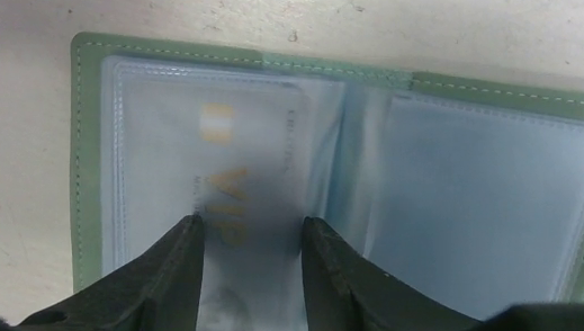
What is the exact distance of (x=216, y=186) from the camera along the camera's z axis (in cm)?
15.5

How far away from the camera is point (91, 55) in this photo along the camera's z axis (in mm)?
150

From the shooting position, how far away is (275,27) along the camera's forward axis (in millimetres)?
142

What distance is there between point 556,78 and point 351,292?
0.307 ft

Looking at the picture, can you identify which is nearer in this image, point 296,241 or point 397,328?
point 397,328

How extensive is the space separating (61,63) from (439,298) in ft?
0.467

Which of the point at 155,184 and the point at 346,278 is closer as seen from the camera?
the point at 346,278

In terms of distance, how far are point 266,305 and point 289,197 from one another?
0.134 feet

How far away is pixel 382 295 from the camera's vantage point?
85 millimetres

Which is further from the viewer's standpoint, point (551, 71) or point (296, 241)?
point (296, 241)

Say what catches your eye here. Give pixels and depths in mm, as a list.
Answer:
- pale credit card (237,136): 149 mm
- grey-green card holder (86,153): 160 mm

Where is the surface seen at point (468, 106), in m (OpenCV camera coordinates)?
(0.049, -0.017, 0.140)

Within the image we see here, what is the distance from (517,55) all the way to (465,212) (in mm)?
46

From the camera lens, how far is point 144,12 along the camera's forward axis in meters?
0.145

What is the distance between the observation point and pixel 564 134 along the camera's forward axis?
0.139m

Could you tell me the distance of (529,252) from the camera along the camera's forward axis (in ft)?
0.492

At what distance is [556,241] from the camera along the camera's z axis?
148mm

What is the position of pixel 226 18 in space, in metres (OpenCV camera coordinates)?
(-0.019, -0.043, 0.143)
